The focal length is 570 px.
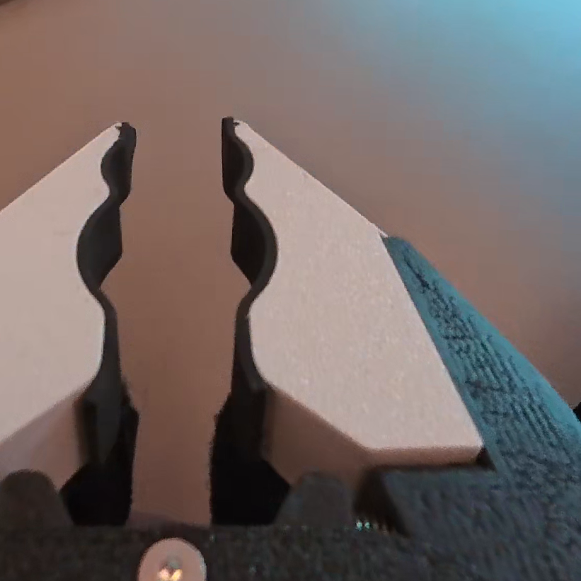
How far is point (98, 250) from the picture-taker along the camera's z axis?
0.09 metres

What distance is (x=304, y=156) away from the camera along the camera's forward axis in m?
0.29

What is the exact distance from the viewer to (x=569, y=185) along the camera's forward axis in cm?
33.2

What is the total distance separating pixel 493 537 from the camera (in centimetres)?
6.7

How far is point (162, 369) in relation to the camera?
0.24 metres

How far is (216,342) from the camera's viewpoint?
0.816 feet
